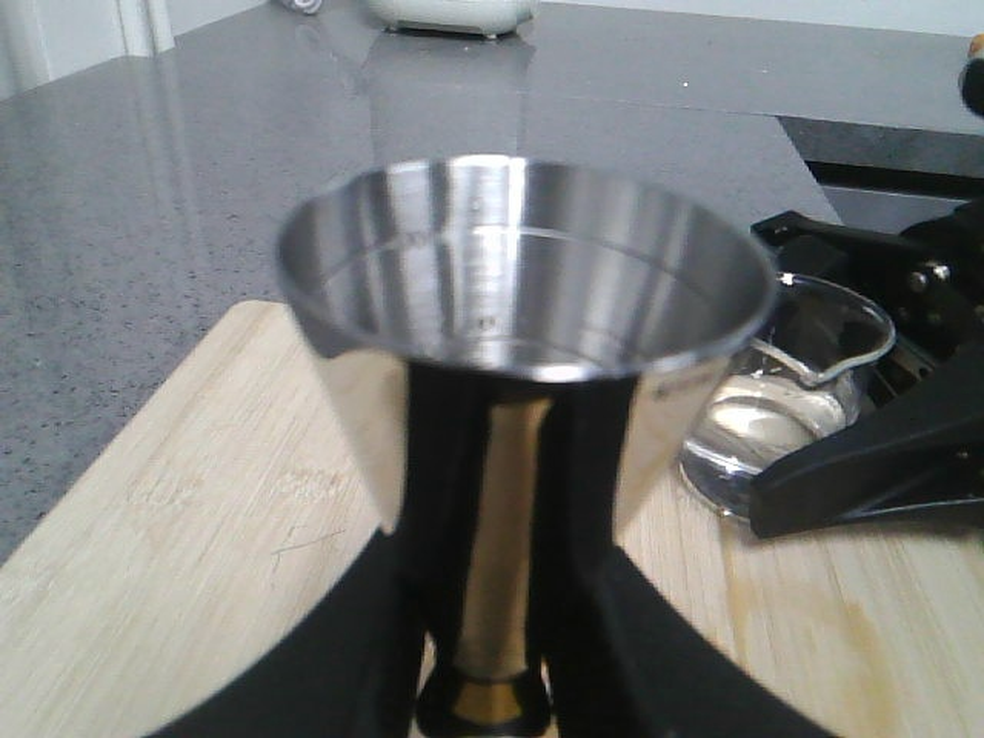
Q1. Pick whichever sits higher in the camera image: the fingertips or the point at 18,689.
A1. the fingertips

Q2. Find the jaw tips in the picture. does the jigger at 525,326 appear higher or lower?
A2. higher

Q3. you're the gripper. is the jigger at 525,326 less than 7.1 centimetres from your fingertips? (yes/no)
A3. yes

